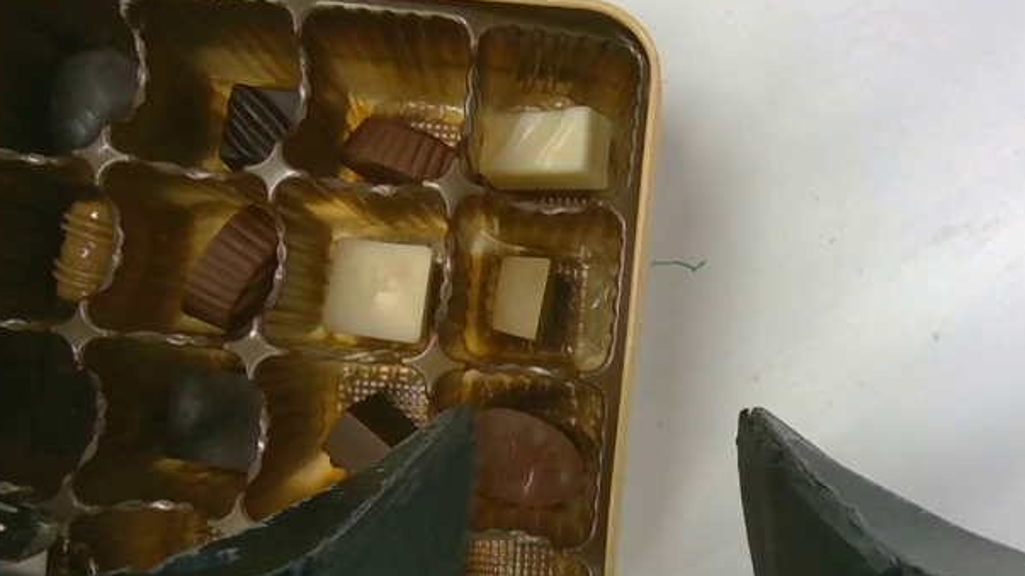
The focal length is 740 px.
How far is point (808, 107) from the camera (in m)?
0.231
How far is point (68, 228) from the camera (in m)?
0.204
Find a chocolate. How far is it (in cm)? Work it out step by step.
Pixel: (527, 456)
Opposite edges: (529, 415), (529, 505)
Size in the image = 505 − 415 = 90 px
Real size ≈ 2.5 cm
Distance from the camera = focal length × real size / size in the image = 740 × 2.5 / 90 = 20.6 cm
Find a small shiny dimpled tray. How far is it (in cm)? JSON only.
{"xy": [277, 204], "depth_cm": 17.6}
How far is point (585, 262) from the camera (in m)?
0.210
